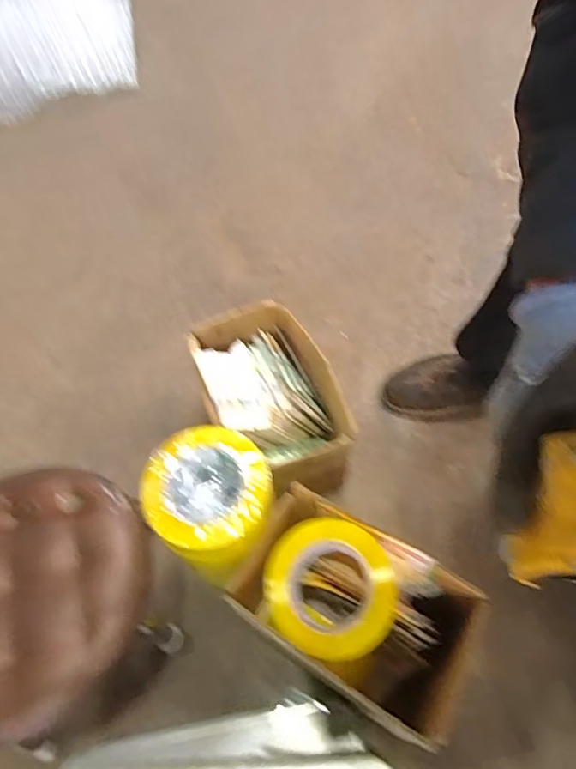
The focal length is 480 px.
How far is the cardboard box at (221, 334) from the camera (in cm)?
75.8
